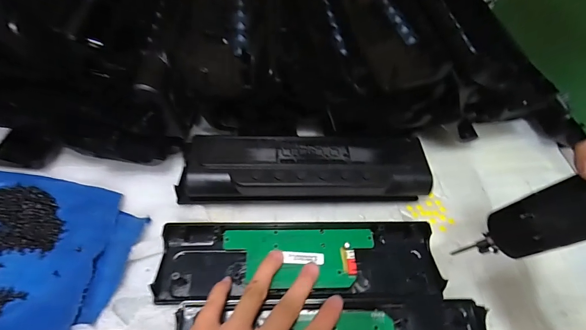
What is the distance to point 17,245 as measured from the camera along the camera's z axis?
0.297m

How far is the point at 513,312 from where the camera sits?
29.2cm

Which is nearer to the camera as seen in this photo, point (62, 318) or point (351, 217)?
point (62, 318)

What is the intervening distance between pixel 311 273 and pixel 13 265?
260mm

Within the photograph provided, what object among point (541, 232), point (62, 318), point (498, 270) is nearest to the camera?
point (541, 232)

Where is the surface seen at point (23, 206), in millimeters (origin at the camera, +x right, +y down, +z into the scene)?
(-253, 39, 309)

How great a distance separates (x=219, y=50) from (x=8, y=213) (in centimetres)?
25.8

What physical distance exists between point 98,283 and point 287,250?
163 millimetres

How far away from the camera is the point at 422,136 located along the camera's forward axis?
40.2 centimetres

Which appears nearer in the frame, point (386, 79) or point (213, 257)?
point (213, 257)

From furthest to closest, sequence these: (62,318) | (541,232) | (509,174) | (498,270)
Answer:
(509,174), (498,270), (62,318), (541,232)

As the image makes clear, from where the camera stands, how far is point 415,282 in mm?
297

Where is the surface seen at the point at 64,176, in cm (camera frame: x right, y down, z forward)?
(-23.3, 1.2, 33.7)

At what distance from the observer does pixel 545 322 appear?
0.286m

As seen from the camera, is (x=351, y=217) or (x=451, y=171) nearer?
(x=351, y=217)

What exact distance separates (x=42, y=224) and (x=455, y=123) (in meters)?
0.424

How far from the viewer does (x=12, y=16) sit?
0.274 meters

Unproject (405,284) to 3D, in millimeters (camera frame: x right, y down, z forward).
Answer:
(102, 108, 298)

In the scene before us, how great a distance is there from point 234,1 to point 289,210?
10.70 inches

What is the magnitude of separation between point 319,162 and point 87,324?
0.242m

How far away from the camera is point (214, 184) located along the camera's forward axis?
0.317 meters

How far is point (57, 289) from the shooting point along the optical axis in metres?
0.273

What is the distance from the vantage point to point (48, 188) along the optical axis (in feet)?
1.074
